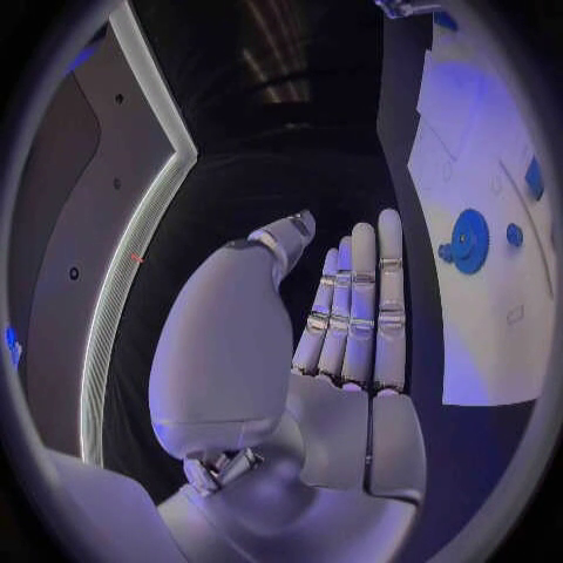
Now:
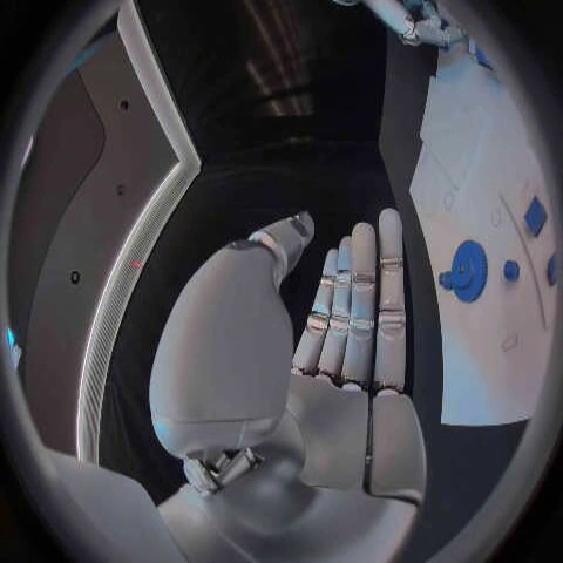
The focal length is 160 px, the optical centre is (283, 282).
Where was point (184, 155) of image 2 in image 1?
[181, 145]
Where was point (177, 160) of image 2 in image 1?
[174, 150]
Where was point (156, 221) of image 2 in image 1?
[154, 212]
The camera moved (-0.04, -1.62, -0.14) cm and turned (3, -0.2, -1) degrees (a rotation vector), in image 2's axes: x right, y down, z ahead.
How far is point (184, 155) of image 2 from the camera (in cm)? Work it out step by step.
In image 1: (181, 145)
Lens distortion: too large to triangulate
Depth by eye ≈ 120.4 cm
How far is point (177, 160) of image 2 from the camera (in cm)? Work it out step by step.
In image 1: (174, 150)
Lens distortion: too large to triangulate
Depth by eye ≈ 115.9 cm
